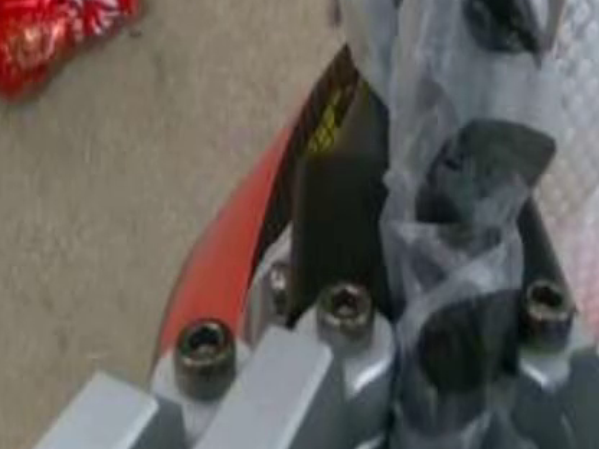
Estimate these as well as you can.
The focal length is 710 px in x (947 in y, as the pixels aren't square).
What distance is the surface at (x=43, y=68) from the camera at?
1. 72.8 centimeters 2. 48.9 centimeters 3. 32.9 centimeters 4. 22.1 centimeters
2.
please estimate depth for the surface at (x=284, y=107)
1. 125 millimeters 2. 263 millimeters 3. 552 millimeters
3.
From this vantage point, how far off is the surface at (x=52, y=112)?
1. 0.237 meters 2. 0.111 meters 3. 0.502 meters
3.
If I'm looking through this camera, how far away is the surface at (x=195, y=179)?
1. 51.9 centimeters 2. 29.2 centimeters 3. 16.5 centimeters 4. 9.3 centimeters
1.
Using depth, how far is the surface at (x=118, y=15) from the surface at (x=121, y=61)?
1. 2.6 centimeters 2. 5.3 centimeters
1.
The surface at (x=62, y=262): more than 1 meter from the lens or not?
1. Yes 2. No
2.
